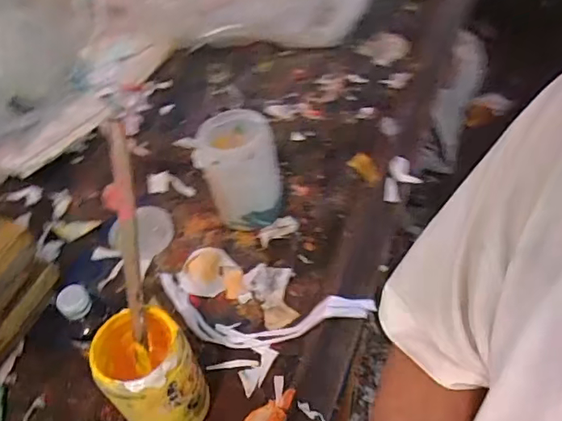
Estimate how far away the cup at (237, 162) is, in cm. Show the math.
Edges: (240, 108), (241, 230)
Actual span ≈ 16.3 cm
Span in the image = √((241 - 240)² + (230 - 108)²) = 122 px
Focal length ≈ 520 px
Distance from the camera = focal length × actual span / span in the image = 520 × 16.3 / 122 = 69.5 cm
